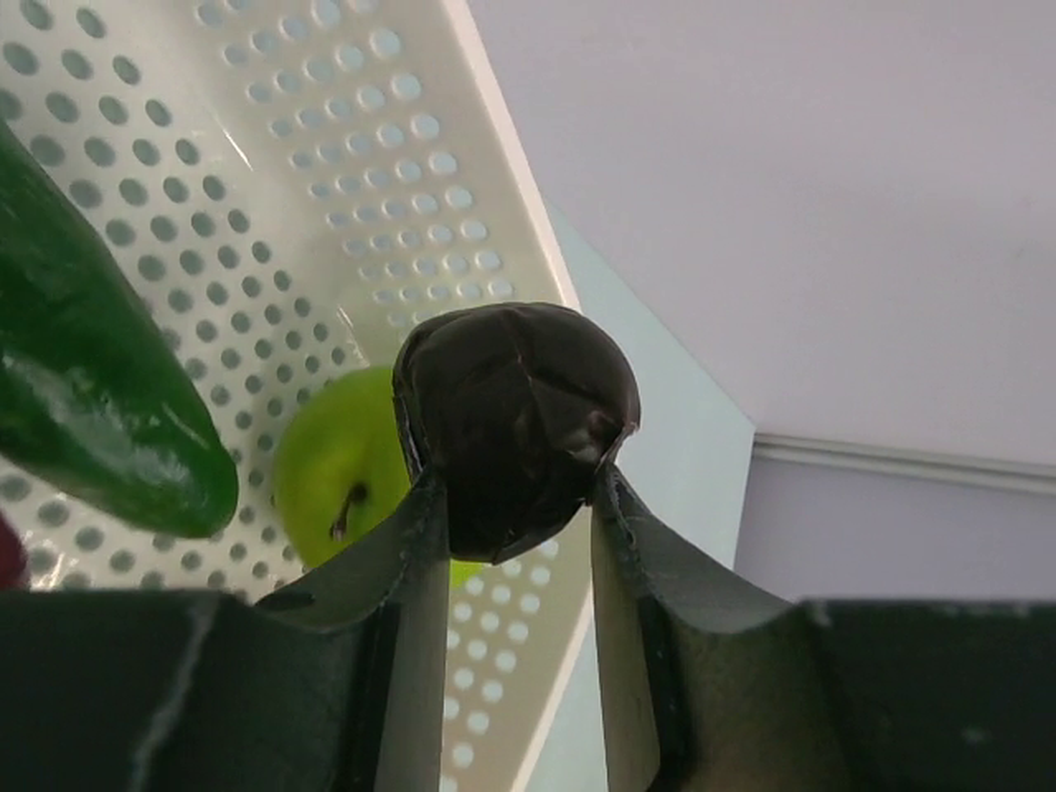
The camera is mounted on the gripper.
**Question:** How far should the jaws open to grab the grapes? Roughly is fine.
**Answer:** Around 5 centimetres

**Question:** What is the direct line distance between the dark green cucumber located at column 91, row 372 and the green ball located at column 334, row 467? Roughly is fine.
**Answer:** Around 7 centimetres

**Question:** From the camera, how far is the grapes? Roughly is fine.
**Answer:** Around 13 centimetres

